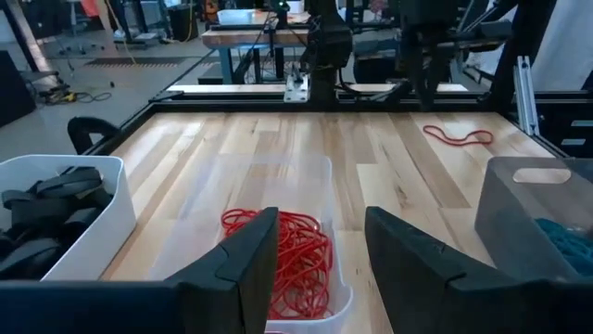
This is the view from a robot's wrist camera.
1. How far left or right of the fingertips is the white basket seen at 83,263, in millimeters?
left 206
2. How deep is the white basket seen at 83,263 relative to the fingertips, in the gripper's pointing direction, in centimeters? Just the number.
12.7
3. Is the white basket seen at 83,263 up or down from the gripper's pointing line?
down
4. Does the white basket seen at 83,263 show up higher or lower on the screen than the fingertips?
lower
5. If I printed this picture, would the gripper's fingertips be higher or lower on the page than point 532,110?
lower
